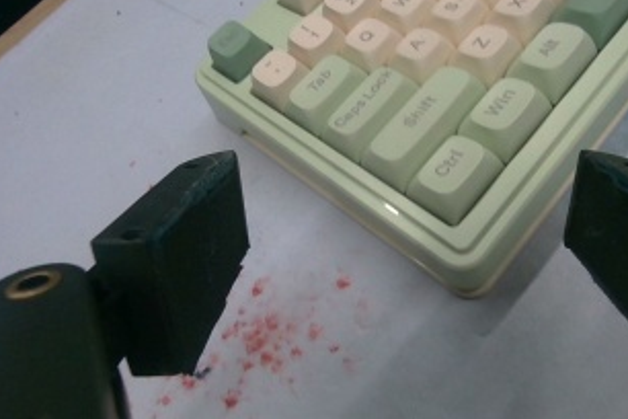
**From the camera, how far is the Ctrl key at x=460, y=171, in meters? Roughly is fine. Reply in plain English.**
Looking through the camera, the Ctrl key at x=460, y=171 is about 0.12 meters away.

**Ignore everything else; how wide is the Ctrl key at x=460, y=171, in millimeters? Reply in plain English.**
The real-world width of the Ctrl key at x=460, y=171 is close to 22 millimeters.

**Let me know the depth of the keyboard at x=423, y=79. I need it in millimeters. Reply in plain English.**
Measured from the camera, the keyboard at x=423, y=79 is 141 millimeters away.

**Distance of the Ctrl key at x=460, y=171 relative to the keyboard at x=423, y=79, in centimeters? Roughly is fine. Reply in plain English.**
The Ctrl key at x=460, y=171 lies at a distance from the keyboard at x=423, y=79 of about 4 centimeters.

